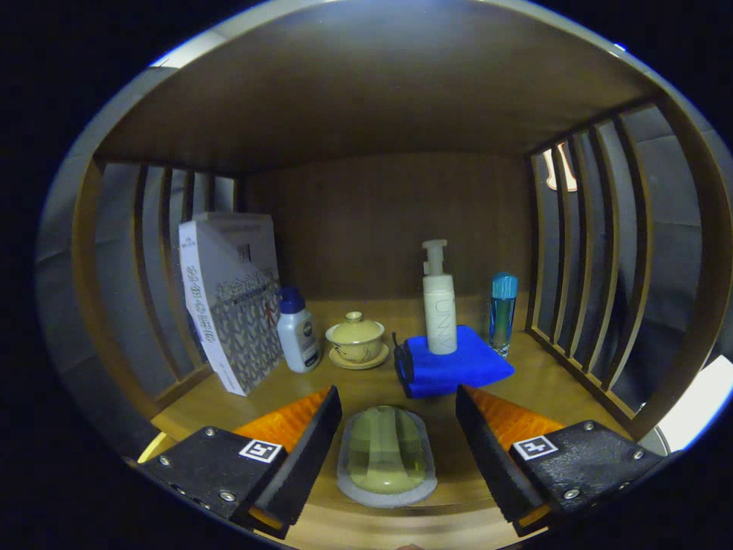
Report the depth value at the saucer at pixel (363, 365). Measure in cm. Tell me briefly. 31.2 cm or so.
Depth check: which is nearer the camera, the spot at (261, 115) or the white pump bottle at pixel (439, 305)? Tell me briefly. The spot at (261, 115), by the look of it.
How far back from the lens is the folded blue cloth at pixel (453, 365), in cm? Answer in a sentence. I'd estimate 27.9 cm.
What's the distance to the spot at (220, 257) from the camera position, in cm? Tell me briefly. Estimated at 25.3 cm.
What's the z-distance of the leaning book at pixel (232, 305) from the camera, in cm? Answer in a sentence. The leaning book at pixel (232, 305) sits about 26.8 cm away.
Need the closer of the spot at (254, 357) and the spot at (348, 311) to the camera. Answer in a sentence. The spot at (254, 357) is closer to the camera.
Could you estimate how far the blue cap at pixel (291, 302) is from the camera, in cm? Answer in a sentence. It's roughly 30.7 cm from the lens.
